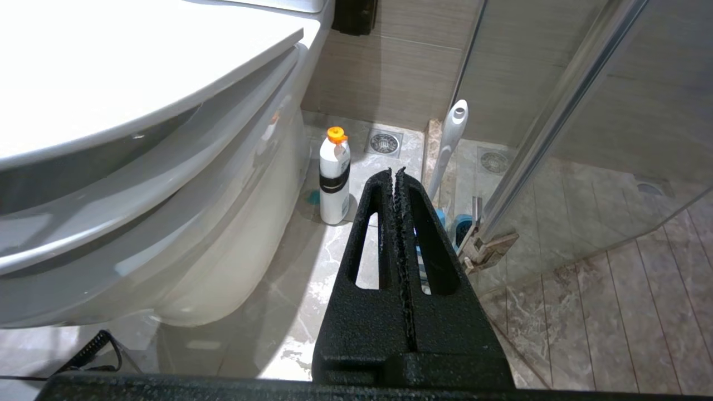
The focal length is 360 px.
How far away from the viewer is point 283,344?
649mm

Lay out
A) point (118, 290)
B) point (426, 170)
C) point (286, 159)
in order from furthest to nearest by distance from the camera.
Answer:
point (426, 170)
point (286, 159)
point (118, 290)

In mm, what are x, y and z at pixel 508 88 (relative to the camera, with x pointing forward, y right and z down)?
(733, 311, -234)

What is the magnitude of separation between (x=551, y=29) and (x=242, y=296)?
0.722m

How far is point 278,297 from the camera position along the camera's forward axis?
0.700 metres

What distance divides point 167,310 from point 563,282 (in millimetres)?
729

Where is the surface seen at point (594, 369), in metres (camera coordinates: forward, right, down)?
(0.642, 0.428, 0.302)

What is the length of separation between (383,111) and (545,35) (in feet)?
1.460

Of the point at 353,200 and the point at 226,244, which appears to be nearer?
the point at 226,244

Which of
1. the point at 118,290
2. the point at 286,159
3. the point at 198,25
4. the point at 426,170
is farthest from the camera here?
the point at 426,170

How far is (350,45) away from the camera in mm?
859

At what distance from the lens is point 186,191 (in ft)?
1.161

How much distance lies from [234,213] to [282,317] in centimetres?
30.9

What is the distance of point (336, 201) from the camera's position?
0.746 metres

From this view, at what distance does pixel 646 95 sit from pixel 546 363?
0.501 m

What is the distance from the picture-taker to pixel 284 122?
1.678ft

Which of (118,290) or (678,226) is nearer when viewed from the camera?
(118,290)

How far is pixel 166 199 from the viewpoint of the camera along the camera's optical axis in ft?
1.128

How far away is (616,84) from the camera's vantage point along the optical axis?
28.8cm

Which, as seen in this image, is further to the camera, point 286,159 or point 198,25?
point 286,159

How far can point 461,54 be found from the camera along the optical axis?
2.686 feet

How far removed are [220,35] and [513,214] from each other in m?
0.440

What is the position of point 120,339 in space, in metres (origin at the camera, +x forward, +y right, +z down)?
(0.644, -0.426, 0.247)
